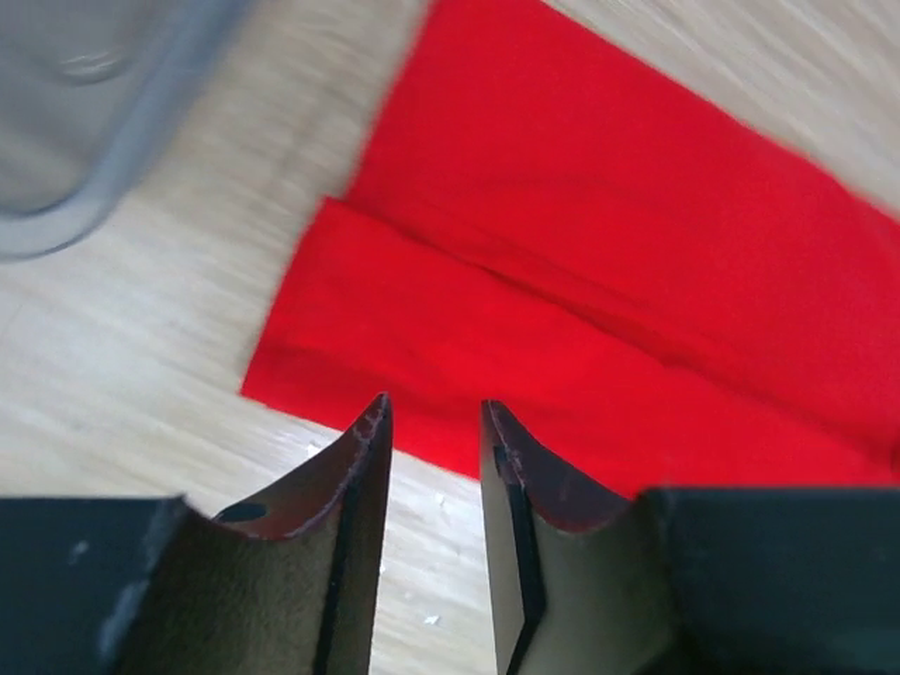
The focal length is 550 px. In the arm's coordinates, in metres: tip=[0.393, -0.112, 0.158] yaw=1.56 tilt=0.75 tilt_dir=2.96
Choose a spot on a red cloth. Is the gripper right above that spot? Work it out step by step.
Red cloth: pixel (560, 239)
Spot straight below the gripper: (397, 337)
Gap right in the image ≈ 0.085 m
Gap up in the image ≈ 0.051 m
Image right, in the arm's axes = (cos(yaw), sin(yaw)) = (cos(1.56), sin(1.56)) = (0.011, 1.000)
Image up, in the arm's axes = (-sin(yaw), cos(yaw)) = (-1.000, 0.011)
Move = gap right · image right + gap up · image up = 0.085 · (0.011, 1.000) + 0.051 · (-1.000, 0.011) = (-0.050, 0.086) m
Goal = tip + move = (0.393, -0.112) + (-0.050, 0.086) = (0.343, -0.026) m
Distance to move = √((-0.050)² + 0.086²) = 0.099 m
Lined up (within 0.02 m)? 0.099 ≥ 0.02, so no
